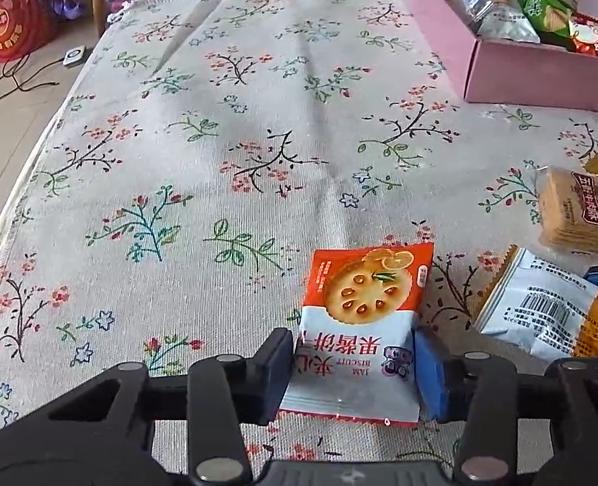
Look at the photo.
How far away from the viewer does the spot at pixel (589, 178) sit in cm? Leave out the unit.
19.1
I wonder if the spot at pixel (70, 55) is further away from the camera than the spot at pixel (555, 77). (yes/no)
Yes
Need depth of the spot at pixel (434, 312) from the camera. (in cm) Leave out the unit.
17.6
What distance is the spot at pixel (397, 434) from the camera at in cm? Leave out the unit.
14.7
